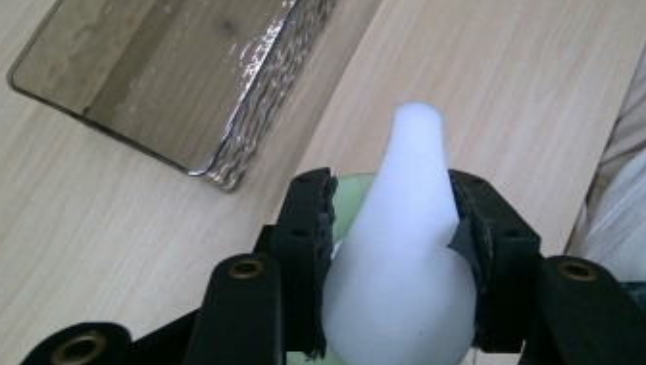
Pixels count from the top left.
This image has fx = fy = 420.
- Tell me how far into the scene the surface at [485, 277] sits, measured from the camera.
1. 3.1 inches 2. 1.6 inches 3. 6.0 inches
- 1
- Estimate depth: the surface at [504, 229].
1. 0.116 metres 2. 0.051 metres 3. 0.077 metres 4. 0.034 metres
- 3
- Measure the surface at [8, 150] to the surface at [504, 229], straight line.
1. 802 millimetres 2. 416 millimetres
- 2
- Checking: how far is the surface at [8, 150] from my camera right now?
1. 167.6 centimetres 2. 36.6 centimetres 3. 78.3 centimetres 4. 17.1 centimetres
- 2
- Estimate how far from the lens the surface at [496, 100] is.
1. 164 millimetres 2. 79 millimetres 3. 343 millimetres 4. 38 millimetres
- 3
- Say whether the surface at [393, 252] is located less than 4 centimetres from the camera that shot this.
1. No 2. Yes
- 1
